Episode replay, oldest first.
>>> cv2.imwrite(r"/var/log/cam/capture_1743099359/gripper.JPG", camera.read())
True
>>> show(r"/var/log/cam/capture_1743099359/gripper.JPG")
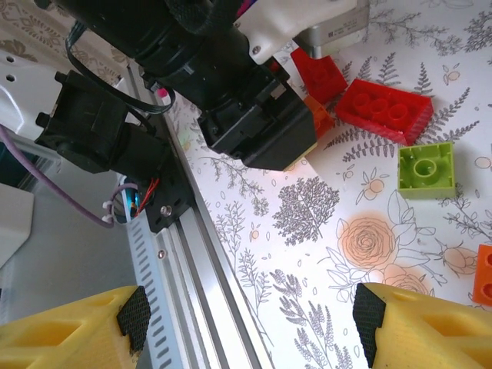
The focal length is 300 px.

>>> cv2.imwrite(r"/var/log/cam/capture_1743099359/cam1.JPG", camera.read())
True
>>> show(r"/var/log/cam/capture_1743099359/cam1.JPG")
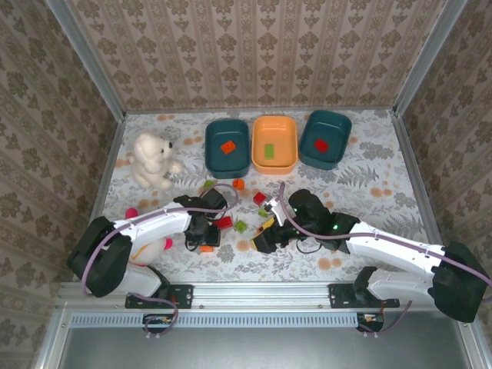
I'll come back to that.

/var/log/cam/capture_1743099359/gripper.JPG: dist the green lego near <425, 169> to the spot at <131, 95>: 51 centimetres
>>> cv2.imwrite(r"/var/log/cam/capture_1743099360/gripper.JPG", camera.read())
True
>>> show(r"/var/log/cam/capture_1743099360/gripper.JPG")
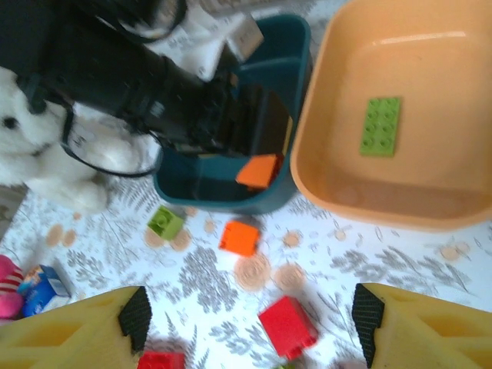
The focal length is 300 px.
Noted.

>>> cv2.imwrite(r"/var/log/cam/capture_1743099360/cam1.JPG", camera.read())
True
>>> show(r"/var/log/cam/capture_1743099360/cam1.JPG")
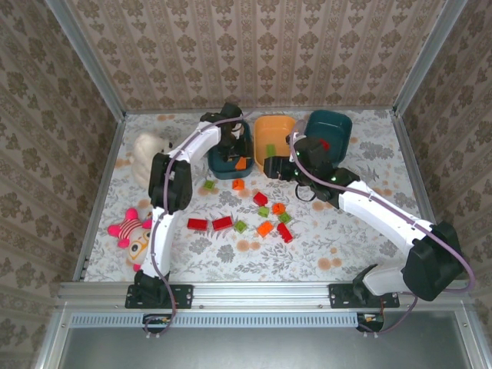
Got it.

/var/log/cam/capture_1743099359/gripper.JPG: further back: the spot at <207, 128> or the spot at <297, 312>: the spot at <297, 312>
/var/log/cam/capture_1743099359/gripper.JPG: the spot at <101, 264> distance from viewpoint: 42 centimetres
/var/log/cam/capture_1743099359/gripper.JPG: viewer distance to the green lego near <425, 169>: 20 centimetres
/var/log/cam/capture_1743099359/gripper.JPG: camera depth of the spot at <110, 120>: 31 centimetres
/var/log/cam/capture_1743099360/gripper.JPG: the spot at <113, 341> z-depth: 7 centimetres
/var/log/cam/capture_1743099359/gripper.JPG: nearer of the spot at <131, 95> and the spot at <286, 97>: the spot at <286, 97>
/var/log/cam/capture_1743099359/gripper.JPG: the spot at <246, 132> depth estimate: 19 centimetres
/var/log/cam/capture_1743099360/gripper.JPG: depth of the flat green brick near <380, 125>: 30 centimetres
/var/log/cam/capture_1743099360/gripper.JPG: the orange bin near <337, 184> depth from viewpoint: 31 centimetres
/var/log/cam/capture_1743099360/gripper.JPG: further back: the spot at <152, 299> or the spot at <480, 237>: the spot at <152, 299>
